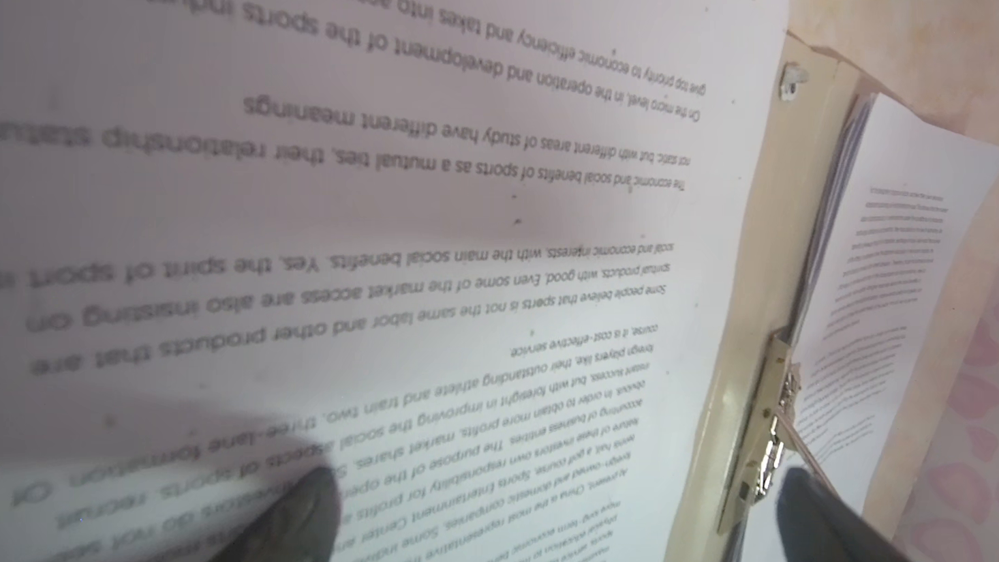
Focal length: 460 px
Input: What lateral offset do the fingertips have to make up to be aligned with the sheet at (345,98)?
Output: 3.6 cm left.
Input: how far forward must the claw go to be level with the sheet at (345,98)
Output: About 2.1 cm.
Input: in gripper frame, up/down to the sheet at (345,98)?
Output: 7.1 cm up.
